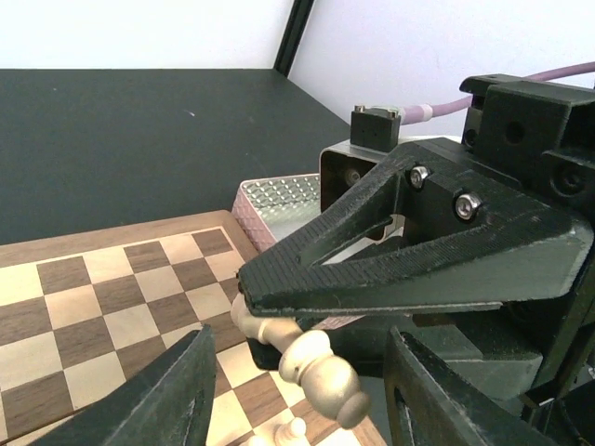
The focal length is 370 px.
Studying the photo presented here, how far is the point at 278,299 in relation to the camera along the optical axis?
0.088m

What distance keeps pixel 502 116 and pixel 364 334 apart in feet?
0.243

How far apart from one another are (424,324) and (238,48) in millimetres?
763

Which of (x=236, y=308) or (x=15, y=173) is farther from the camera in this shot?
(x=15, y=173)

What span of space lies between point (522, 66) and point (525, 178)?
1.917ft

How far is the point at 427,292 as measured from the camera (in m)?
0.085

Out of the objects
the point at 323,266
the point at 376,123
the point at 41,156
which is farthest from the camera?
the point at 41,156

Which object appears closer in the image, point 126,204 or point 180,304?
point 180,304

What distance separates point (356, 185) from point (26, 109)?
1.561 feet

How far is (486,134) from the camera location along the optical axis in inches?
4.38

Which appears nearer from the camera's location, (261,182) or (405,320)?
(405,320)

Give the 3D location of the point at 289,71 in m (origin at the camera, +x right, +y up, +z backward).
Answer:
(-0.022, 0.362, -0.852)

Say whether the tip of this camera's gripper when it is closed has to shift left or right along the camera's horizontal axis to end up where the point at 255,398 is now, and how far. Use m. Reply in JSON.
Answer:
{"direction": "left", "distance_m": 0.031}

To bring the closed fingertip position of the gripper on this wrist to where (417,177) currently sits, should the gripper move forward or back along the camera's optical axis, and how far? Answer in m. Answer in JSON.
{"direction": "forward", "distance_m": 0.019}

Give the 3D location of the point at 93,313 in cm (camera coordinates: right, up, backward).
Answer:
(-14.6, -6.3, -25.7)

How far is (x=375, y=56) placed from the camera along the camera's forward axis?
70.7cm

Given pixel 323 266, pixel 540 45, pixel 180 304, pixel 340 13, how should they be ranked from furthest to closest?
pixel 340 13 > pixel 540 45 > pixel 180 304 > pixel 323 266

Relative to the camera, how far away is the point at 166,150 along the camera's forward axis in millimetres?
462

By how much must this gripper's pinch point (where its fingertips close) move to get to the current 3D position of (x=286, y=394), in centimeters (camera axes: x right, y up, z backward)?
(-0.9, -9.0, -16.8)

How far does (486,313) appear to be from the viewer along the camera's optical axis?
0.112 metres

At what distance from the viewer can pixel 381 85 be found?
0.715 meters

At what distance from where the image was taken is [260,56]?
2.622 feet

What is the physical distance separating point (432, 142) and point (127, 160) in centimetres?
38.9

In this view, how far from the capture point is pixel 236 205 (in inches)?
15.30

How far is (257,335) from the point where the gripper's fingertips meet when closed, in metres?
0.012

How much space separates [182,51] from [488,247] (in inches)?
27.99

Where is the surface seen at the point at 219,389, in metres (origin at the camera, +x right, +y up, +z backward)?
(-0.054, -0.113, -0.249)
